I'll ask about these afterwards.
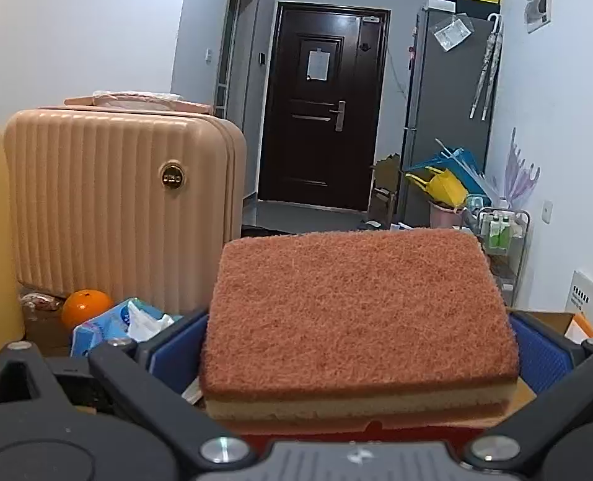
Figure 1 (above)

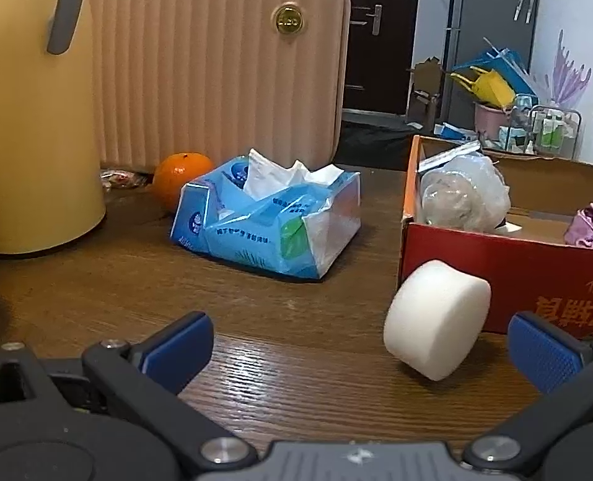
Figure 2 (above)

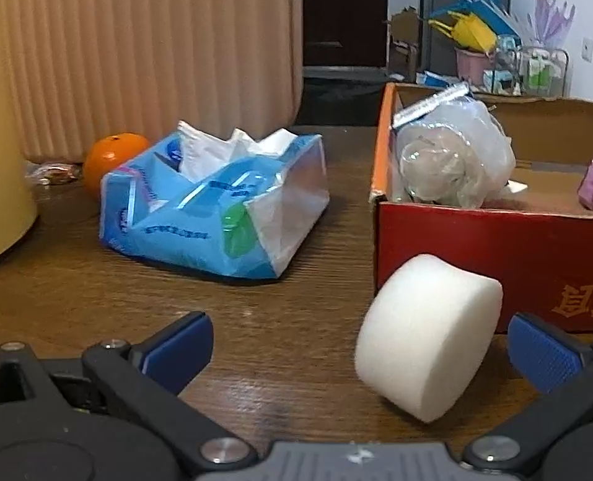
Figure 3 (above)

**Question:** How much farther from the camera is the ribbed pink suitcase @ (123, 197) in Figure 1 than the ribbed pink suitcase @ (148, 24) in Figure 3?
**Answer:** 146 millimeters

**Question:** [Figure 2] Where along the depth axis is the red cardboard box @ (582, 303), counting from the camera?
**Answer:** around 247 millimeters

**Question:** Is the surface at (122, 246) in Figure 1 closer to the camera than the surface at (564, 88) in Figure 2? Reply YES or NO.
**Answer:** YES

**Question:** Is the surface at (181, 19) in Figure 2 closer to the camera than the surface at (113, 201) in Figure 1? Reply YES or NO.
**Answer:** YES

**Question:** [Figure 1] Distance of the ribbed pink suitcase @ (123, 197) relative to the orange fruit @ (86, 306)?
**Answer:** around 122 millimeters

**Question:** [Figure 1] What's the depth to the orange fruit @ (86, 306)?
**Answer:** around 447 millimeters

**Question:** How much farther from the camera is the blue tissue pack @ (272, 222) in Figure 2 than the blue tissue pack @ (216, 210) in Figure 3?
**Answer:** 75 millimeters

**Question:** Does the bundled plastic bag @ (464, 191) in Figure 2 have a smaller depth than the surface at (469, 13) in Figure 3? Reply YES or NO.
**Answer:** YES

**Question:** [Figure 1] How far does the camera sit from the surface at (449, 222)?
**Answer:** around 2520 millimeters

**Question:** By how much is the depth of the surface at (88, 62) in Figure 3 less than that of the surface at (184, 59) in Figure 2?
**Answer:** 70 millimeters

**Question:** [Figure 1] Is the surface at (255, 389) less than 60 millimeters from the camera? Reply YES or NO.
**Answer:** NO

